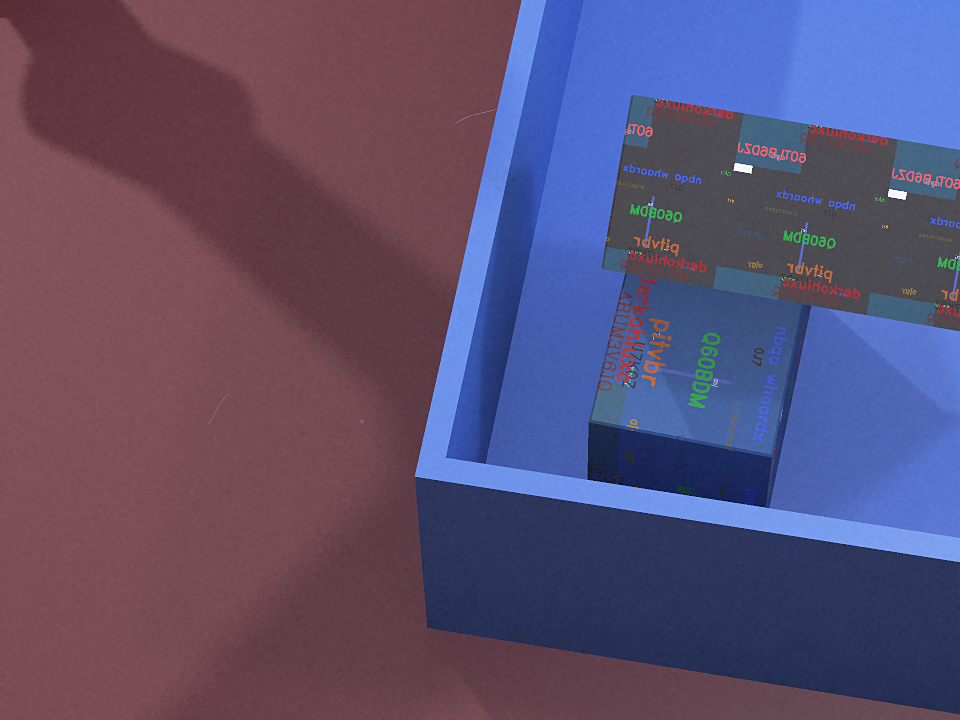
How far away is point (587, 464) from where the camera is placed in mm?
1175

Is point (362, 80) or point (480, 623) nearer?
point (480, 623)

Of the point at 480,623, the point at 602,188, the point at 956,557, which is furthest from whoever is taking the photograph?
the point at 602,188

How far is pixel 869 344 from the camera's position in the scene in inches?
47.21

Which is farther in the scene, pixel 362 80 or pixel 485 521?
pixel 362 80

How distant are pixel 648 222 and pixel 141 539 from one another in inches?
9.67

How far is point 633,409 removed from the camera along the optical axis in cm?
109.5

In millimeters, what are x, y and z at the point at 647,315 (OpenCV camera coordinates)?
(61, -16, 1115)

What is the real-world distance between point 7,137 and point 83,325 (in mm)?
98

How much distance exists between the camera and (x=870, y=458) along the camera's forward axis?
3.851 feet

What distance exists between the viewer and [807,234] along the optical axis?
105.1 centimetres

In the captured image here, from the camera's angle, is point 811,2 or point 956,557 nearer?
point 956,557

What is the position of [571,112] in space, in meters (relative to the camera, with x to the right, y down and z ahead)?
(0.038, -0.101, 1.257)

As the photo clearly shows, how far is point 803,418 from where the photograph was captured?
1.18 meters

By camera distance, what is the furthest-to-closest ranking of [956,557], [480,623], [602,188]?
[602,188], [480,623], [956,557]

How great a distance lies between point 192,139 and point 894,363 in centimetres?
30.1

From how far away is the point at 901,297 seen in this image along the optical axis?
1049 millimetres

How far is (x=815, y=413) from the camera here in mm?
1184

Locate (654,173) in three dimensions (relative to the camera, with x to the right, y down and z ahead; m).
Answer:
(0.060, -0.064, 1.055)

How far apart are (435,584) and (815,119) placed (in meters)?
0.28

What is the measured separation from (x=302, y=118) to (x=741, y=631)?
0.31 metres

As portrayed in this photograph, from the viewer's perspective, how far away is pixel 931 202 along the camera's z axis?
1.05 m

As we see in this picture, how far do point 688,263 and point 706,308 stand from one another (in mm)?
63
